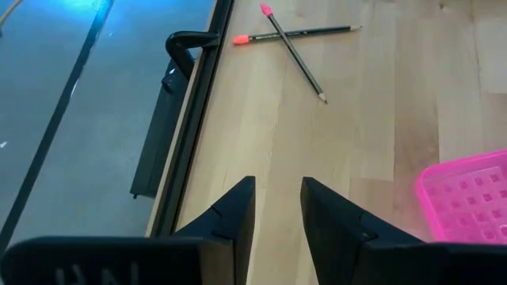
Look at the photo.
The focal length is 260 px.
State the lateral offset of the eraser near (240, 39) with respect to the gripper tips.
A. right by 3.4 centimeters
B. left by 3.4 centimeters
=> B
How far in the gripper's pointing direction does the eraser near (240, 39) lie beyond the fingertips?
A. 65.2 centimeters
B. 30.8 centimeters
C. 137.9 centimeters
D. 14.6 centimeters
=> B
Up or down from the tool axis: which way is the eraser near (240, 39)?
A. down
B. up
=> B
